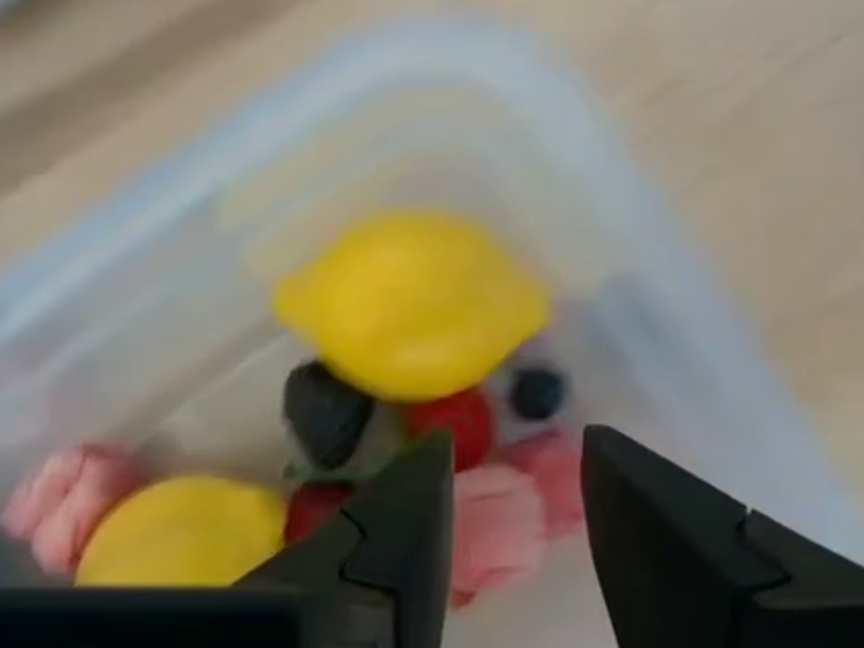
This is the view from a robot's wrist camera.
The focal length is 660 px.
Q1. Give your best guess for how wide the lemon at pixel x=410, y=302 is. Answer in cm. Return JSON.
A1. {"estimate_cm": 4.7}

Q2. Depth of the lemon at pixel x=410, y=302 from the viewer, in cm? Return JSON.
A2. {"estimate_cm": 14.2}

